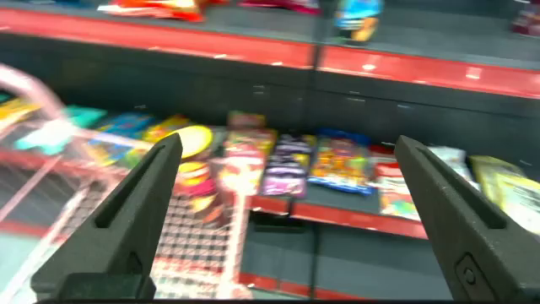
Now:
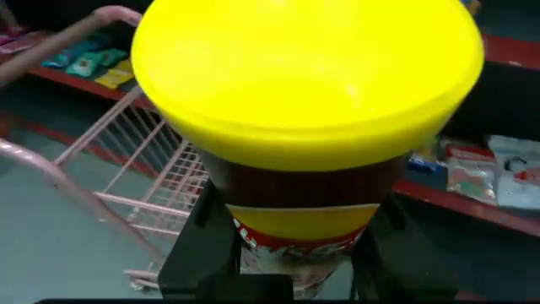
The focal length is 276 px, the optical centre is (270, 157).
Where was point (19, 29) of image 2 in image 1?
out of view
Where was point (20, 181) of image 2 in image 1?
out of view
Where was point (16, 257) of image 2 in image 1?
out of view
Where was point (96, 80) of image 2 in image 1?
out of view
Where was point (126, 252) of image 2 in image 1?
out of view
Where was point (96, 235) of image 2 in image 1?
out of view
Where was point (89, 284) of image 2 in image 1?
out of view
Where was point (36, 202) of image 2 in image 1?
out of view
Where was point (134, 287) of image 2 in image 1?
out of view
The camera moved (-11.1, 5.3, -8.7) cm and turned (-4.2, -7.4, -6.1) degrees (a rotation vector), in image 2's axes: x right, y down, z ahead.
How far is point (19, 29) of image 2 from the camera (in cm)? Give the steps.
Match in image 1: out of view, so can't triangulate
Estimated depth ~ 125.2 cm
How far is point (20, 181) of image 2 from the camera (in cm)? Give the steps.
Match in image 1: out of view, so can't triangulate
Estimated depth ~ 130.5 cm
